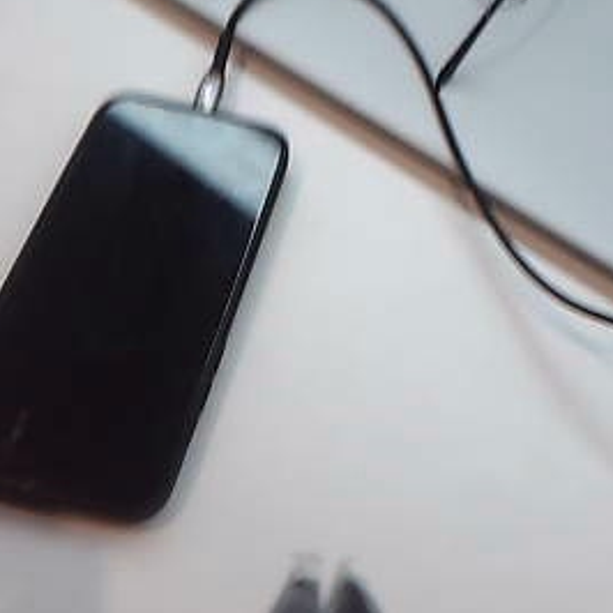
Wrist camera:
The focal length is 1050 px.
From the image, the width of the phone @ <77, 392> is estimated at 0.08 m.
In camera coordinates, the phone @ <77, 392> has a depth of 0.35 m.
